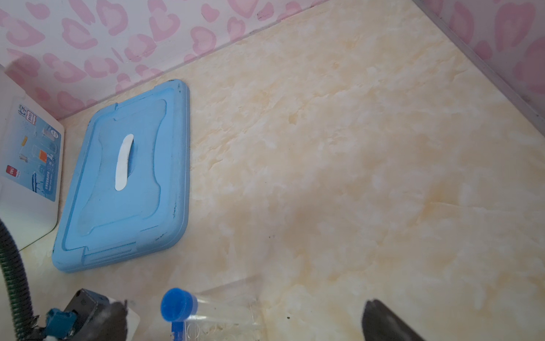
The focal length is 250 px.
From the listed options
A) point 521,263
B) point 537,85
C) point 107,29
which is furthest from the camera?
point 107,29

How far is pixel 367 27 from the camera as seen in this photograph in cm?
44.3

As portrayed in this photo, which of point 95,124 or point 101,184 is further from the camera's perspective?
point 95,124

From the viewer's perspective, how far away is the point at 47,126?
1.552 ft

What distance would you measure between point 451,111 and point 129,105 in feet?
1.801

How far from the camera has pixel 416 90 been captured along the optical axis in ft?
1.184

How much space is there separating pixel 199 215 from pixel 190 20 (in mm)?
396

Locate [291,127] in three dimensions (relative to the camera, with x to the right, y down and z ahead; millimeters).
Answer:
(26, -60, 382)

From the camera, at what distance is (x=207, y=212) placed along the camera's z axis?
345 mm

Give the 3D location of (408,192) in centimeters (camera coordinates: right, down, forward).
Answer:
(15.0, 2.3, 30.0)

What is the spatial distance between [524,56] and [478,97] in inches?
3.74

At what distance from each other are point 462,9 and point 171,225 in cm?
54.6

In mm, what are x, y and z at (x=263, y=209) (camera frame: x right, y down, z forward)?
(-14, 48, 328)

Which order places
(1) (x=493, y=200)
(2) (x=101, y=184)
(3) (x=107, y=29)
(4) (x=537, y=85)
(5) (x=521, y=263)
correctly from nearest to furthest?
(5) (x=521, y=263), (1) (x=493, y=200), (4) (x=537, y=85), (2) (x=101, y=184), (3) (x=107, y=29)

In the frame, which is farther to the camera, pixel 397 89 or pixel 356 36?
pixel 356 36

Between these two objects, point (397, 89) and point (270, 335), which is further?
point (397, 89)

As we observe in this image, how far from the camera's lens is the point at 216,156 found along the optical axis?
1.277 ft

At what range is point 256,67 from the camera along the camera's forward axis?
46.7 cm

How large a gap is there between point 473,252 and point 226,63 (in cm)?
46.4

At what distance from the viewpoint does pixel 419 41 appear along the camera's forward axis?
0.400m

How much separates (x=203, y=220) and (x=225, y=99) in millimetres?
215

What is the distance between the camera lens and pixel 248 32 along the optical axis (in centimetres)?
55.3

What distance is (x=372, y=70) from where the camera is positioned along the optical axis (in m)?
0.396
